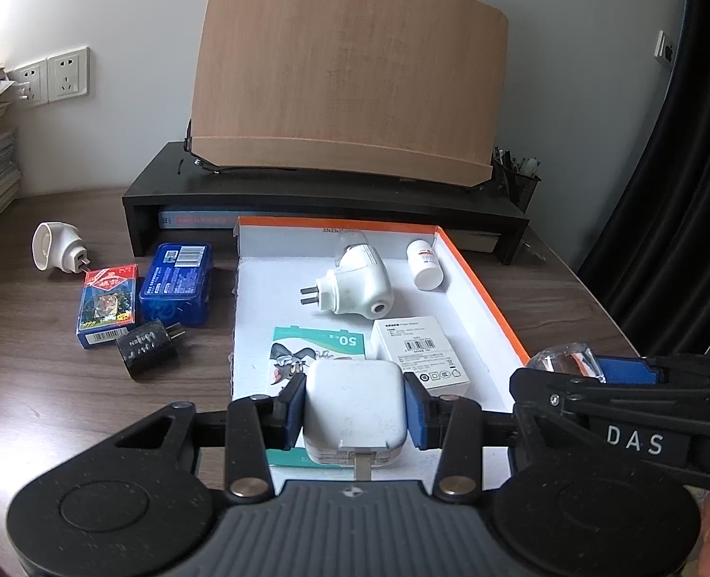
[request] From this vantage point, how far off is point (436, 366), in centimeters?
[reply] Approximately 26.3 cm
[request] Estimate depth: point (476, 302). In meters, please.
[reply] Approximately 0.330 m
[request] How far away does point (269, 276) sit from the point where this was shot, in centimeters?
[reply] Approximately 35.6 cm
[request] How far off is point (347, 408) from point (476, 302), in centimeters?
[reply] Approximately 24.0 cm
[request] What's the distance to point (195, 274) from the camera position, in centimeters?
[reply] Approximately 29.4 cm
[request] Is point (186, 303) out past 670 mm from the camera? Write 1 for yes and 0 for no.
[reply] 0
